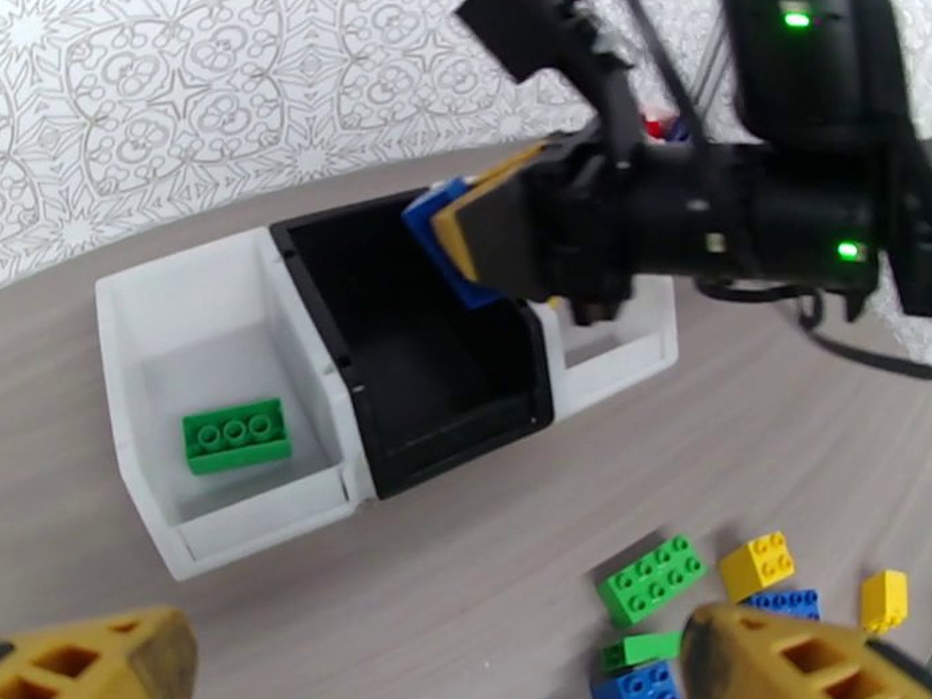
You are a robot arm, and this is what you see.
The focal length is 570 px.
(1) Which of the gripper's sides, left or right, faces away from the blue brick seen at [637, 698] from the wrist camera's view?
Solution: left
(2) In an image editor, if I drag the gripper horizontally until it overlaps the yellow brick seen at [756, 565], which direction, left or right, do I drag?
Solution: right
